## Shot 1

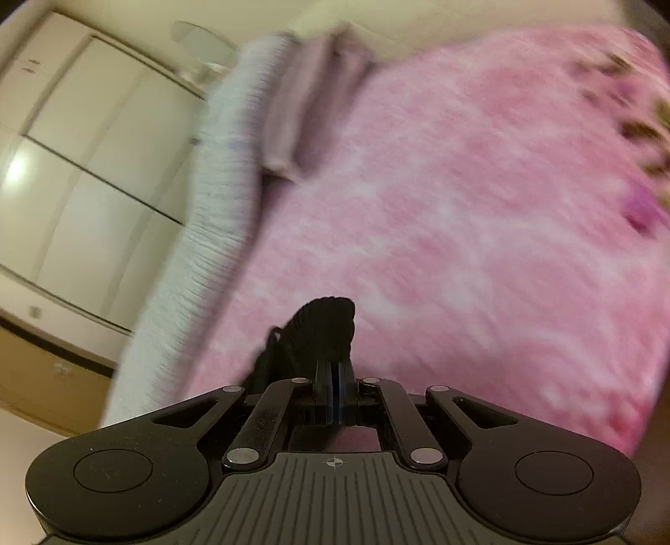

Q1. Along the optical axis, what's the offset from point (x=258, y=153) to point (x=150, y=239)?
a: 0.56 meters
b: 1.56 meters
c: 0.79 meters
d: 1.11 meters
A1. d

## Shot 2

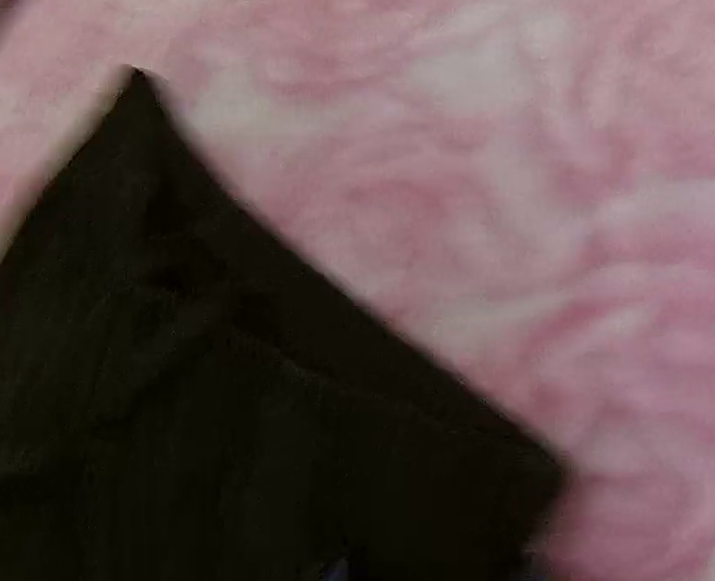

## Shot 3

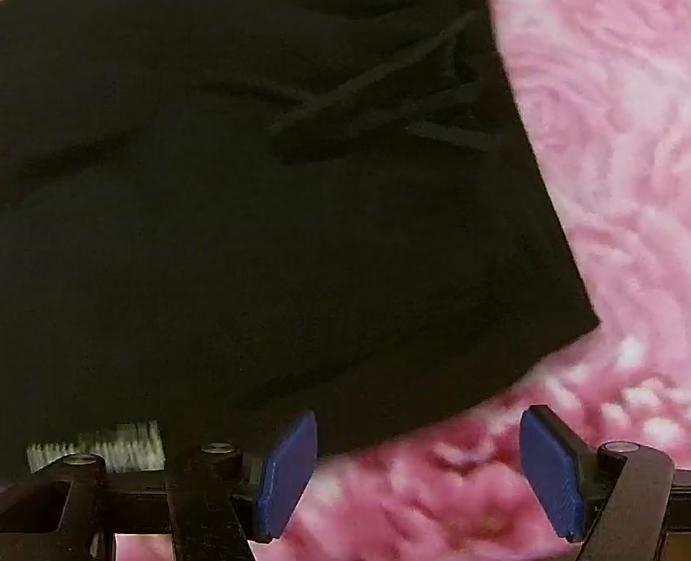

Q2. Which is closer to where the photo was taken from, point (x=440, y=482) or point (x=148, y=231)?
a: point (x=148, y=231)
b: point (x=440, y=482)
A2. b

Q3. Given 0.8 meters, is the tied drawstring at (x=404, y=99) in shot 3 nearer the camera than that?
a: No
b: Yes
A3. b

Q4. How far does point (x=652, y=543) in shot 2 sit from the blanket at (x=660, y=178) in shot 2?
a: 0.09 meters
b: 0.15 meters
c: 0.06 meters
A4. a

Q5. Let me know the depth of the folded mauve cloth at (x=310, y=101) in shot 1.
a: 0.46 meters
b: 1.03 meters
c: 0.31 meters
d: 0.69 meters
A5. d

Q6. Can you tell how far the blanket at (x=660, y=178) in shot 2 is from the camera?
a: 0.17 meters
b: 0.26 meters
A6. a

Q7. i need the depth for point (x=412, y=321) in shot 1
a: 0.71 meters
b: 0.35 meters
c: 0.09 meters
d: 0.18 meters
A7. b

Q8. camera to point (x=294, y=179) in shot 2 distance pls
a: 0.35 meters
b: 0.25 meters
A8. b

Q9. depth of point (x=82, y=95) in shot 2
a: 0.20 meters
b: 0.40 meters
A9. b

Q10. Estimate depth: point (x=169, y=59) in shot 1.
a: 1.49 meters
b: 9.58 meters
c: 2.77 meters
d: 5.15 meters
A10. a

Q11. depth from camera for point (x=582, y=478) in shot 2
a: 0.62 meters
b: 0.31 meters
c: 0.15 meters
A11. c

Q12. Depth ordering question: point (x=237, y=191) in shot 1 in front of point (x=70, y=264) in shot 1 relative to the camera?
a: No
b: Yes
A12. b

